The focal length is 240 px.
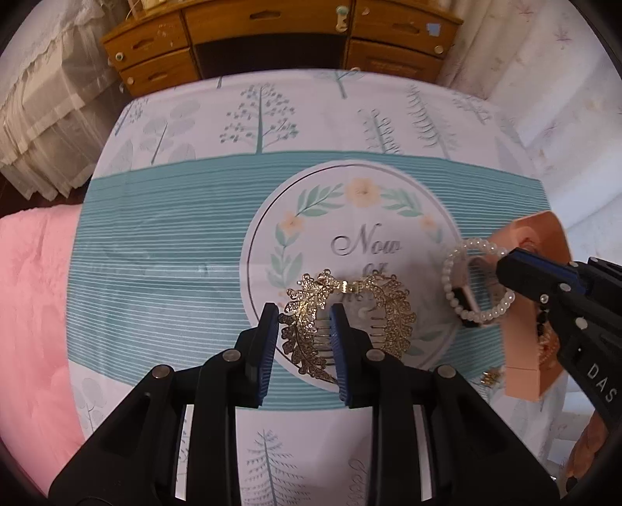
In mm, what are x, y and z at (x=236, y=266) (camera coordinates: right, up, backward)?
(-56, -17, -187)

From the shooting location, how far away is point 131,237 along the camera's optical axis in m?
0.19

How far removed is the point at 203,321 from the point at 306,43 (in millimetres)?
782

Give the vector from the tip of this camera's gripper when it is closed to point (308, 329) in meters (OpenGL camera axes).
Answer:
(0.002, -0.010, 0.011)

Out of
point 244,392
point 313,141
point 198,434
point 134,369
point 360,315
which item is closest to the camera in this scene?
point 198,434

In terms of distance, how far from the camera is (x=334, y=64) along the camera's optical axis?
24.48 inches

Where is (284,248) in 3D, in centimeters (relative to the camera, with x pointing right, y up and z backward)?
(-1.6, -0.3, -19.2)

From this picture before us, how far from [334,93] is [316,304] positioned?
0.841 feet

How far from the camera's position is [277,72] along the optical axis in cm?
26.9

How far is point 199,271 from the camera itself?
18.5cm

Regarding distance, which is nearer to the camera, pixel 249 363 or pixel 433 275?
pixel 249 363

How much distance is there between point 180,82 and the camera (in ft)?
2.10

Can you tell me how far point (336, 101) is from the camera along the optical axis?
0.25 m

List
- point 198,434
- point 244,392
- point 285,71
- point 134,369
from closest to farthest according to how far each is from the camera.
point 198,434, point 244,392, point 134,369, point 285,71

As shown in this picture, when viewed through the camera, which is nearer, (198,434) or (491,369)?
(198,434)

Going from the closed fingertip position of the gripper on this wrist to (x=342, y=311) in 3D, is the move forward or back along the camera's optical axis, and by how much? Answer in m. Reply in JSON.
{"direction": "back", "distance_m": 0.020}

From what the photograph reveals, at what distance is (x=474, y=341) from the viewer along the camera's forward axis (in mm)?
166

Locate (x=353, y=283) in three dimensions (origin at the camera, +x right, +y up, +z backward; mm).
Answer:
(26, -20, -124)

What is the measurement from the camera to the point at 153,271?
7.23 inches

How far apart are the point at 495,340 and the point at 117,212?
417 millimetres

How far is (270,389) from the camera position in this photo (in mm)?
157

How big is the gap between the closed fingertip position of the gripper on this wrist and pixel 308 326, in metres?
0.01

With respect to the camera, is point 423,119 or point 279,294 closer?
point 279,294

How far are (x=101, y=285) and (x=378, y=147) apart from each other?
0.32 m

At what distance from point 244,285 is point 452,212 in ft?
0.68

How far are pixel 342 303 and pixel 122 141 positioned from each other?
34.3 centimetres

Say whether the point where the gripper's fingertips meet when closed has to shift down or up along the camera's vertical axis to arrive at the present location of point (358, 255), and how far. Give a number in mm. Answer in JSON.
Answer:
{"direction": "up", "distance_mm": 26}
